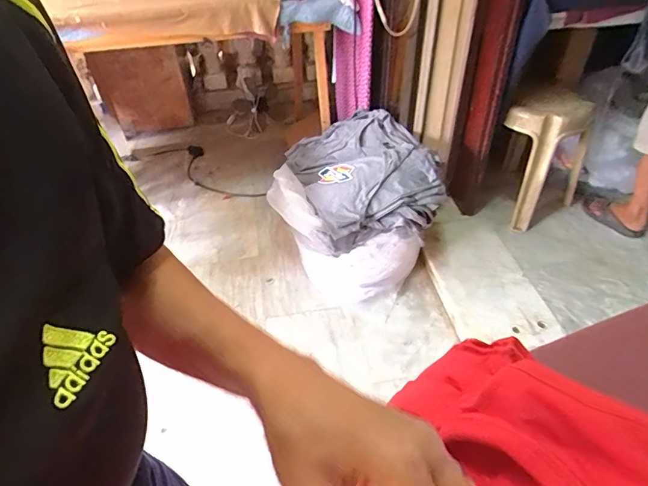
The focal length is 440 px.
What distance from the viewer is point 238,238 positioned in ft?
5.873

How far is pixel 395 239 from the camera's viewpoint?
4.545ft

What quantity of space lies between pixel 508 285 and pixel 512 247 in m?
0.199

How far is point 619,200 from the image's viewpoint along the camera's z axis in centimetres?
177.8

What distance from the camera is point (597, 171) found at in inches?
70.96

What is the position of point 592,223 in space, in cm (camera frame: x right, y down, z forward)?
(111.1, -8.1, 181.0)

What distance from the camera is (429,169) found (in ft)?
4.331

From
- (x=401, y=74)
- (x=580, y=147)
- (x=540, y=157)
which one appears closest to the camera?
(x=401, y=74)

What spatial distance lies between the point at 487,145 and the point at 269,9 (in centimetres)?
83.9

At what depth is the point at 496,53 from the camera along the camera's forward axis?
126.6 centimetres

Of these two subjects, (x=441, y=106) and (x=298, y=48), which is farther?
(x=298, y=48)

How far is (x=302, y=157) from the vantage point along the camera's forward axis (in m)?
1.637

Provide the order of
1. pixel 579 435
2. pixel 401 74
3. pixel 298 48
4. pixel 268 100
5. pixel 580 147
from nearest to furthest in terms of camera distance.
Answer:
pixel 579 435, pixel 401 74, pixel 580 147, pixel 298 48, pixel 268 100

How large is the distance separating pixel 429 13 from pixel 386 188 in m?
0.500

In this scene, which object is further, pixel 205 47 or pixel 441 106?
pixel 205 47

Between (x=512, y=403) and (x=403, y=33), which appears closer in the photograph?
(x=512, y=403)

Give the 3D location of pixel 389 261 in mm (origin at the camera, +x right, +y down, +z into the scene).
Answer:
(216, 60, 1440)

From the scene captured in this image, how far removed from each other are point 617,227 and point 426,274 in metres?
0.837

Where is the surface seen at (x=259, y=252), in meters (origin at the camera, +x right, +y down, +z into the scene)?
(-0.258, 0.040, 1.745)

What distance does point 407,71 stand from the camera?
140.8 centimetres

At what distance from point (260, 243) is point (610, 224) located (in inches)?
55.22

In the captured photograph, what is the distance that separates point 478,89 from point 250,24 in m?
0.752

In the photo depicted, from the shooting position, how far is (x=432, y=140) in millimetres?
1556
